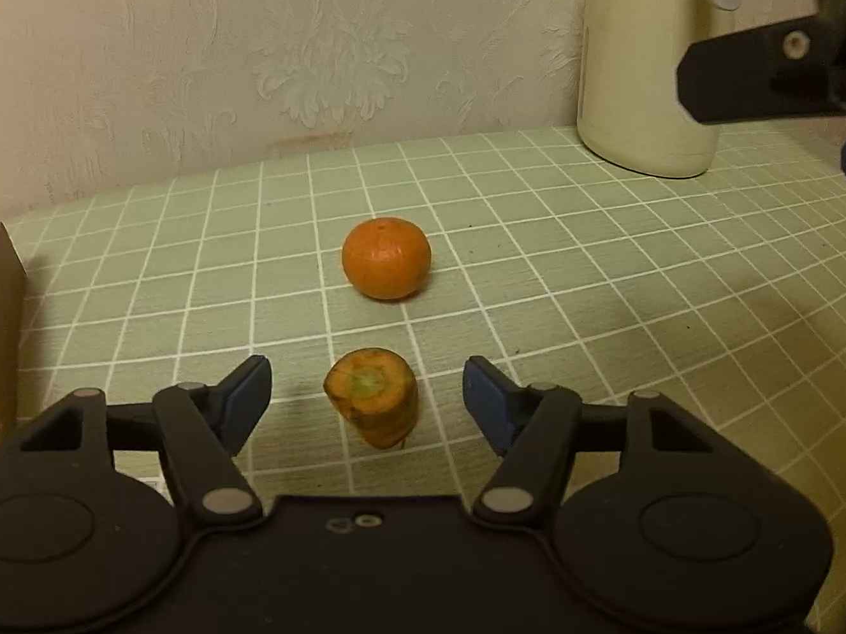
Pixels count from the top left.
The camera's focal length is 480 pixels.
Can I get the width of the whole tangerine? Approximately 4.3 centimeters.
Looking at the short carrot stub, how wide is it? Approximately 3.8 centimeters.
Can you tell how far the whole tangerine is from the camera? Approximately 22.1 centimeters.
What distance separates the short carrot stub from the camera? Approximately 16.0 centimeters.
